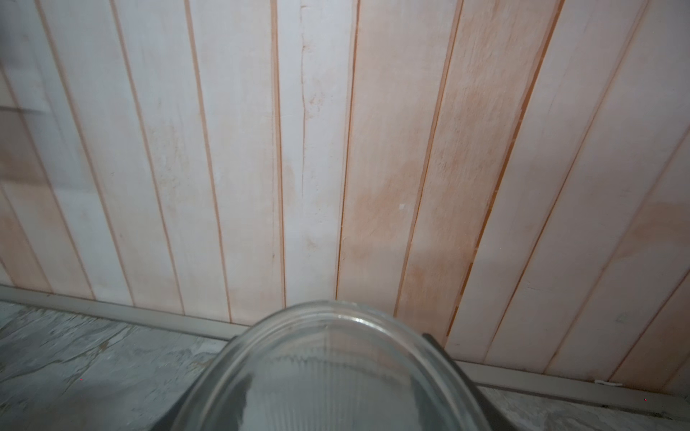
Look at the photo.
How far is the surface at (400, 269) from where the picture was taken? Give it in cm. Somewhere near 26.4 cm.
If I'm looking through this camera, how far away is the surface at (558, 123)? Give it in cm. The camera is 19.1 cm from the surface at (558, 123).
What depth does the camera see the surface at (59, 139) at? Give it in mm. Depth: 263 mm.
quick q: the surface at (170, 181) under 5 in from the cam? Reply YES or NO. NO
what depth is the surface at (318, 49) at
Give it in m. It's roughly 0.196 m from the lens.
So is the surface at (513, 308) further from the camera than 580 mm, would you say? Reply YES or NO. NO
